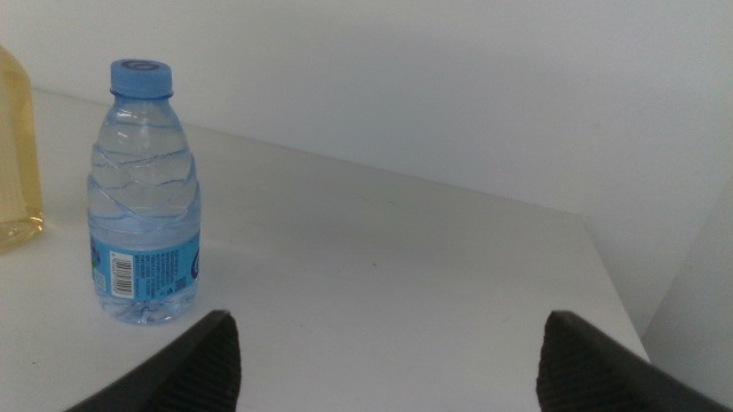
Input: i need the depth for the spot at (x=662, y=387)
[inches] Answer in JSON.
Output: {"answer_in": 3.2}
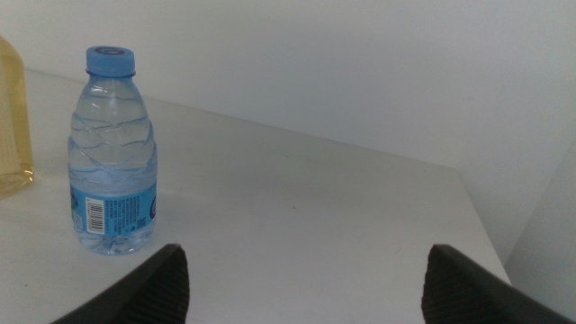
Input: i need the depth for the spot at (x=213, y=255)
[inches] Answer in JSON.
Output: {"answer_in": 14.5}
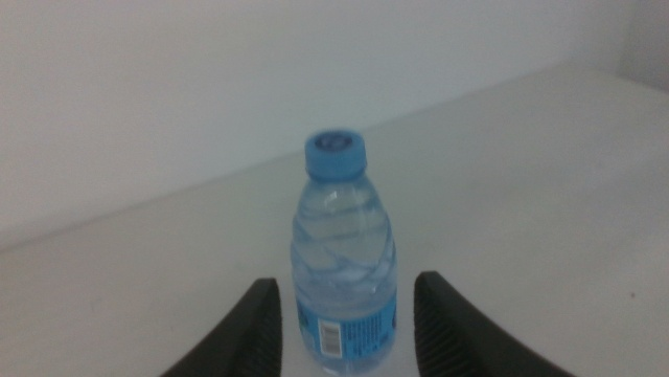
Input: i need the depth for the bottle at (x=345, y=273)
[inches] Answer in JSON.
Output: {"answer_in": 10.3}
